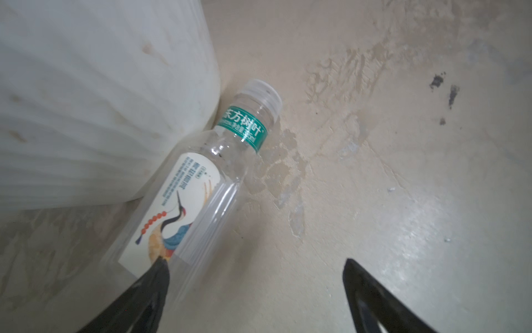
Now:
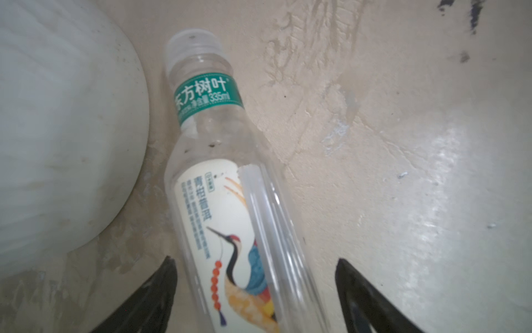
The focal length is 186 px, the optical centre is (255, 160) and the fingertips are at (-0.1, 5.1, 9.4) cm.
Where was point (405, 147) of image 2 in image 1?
[396, 171]
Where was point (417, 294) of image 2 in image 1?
[389, 281]
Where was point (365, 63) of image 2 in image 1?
[377, 107]
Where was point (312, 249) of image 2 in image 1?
[315, 230]
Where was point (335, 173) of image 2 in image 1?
[343, 177]
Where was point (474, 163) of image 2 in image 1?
[441, 193]
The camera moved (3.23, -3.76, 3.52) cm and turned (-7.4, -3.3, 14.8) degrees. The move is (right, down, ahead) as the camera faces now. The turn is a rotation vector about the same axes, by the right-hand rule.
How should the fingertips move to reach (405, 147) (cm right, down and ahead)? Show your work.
Same point in image 1: (396, 171)
Lens distortion: small
Without the rotation = (396, 171) rotated by (7.4, 3.3, -14.8) degrees = (411, 107)
Shift in y = 107 - 147 = -40 px
Pixels from centre = 107 - 160 = -53 px
Depth = (focal length × move down - pixels from centre × move ahead) / shift = (186 × (-3.76) - (-53) × 3.52) / (-40) = (-699.36 - (-186.56)) / (-40) = -512.8 / (-40) = 12.8 cm
Right of the camera = (x - centre x) × depth / focal length = (405 - 255) × 12.8 / 186 = 10.3 cm
Down from the camera = (y - centre y) × depth / focal length = (147 - 160) × 12.8 / 186 = -0.9 cm
Offset = (right, down, depth) - fingertips = (10.3, -0.9, 12.8) - (-0.1, 5.1, 9.4) = (10.4, -6.0, 3.4) cm
Between the fingers? no
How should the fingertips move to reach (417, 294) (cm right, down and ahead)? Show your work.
Same point in image 1: (389, 281)
Lens distortion: small
Without the rotation = (389, 281) rotated by (7.4, 3.3, -14.8) degrees = (421, 216)
Shift in y = 216 - 294 = -78 px
Pixels from centre = 216 - 160 = 56 px
Depth = (focal length × move down - pixels from centre × move ahead) / shift = (186 × (-3.76) - 56 × 3.52) / (-78) = (-699.36 - 197.12) / (-78) = -896.48 / (-78) = 11.5 cm
Right of the camera ≈ 10.0 cm
Down from the camera ≈ 7.7 cm
Offset = (right, down, depth) - fingertips = (10.0, 7.7, 11.5) - (-0.1, 5.1, 9.4) = (10.1, 2.6, 2.1) cm
Between the fingers? no
